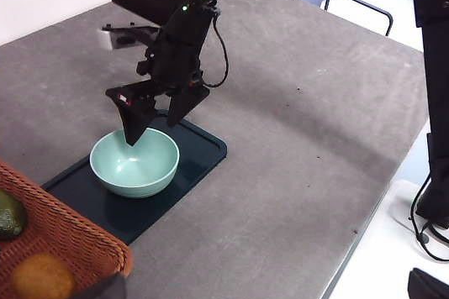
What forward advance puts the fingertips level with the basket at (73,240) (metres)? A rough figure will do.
about 0.32 m
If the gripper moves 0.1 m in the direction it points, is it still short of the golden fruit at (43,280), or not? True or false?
true
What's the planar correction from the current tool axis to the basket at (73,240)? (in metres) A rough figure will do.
left 0.24 m and down 0.15 m
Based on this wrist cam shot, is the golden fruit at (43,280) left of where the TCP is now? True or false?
true
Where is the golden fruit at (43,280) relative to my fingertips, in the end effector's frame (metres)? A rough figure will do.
left 0.25 m, down 0.17 m and forward 0.25 m
